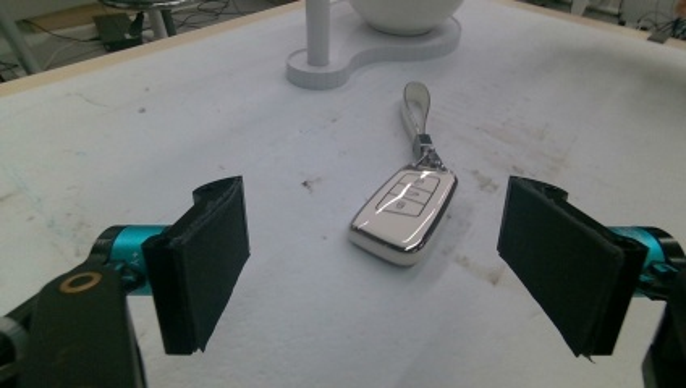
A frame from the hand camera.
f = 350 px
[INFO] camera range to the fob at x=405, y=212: 18.1 centimeters
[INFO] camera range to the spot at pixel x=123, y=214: 19.3 centimeters
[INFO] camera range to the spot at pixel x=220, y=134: 25.1 centimeters
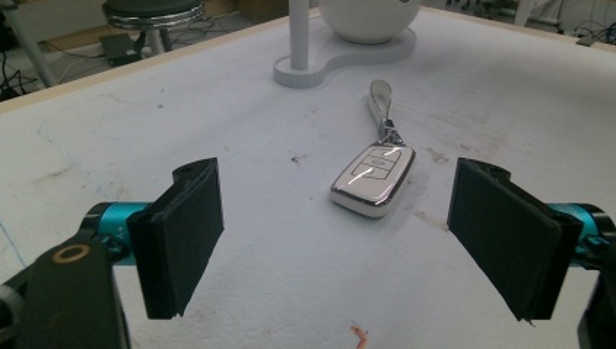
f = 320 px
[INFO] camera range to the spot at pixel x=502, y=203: 8.2 centimeters
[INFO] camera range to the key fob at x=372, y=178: 20.6 centimeters
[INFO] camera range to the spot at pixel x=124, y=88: 33.0 centimeters
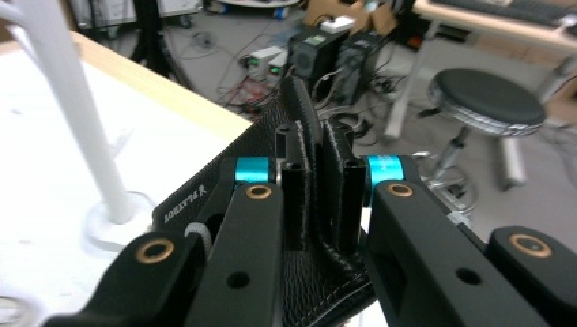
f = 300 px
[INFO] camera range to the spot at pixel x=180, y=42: 208.9 centimeters
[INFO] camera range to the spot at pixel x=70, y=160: 32.5 centimeters
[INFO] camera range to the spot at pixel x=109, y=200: 24.2 centimeters
